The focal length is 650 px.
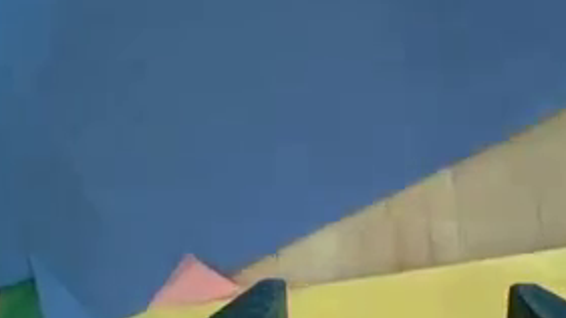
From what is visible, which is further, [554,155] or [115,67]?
[115,67]

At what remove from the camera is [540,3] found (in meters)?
0.239

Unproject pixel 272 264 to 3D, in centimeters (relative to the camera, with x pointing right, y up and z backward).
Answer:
(-0.3, -3.9, -23.9)

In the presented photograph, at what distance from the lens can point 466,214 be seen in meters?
0.225

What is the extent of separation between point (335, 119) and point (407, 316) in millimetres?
78

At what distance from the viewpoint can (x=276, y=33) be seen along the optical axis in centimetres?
26.5

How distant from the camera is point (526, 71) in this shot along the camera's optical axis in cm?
23.3

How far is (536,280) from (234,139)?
0.123 metres

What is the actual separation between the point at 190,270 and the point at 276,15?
107 millimetres

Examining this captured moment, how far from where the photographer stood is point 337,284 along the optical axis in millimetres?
229

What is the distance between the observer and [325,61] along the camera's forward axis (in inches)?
10.06

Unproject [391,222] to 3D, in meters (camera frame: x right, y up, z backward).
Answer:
(0.039, -0.023, -0.231)

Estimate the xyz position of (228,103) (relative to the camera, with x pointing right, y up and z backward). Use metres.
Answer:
(-0.021, 0.021, -0.262)

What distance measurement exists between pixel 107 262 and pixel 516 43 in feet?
0.576

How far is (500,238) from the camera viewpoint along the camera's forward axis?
0.719 ft

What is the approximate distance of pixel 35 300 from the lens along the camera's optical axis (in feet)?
0.860

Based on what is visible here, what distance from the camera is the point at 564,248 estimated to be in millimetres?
212

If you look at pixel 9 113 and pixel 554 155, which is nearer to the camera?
pixel 554 155

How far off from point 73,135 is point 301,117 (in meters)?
0.097

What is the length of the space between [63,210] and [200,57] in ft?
0.270
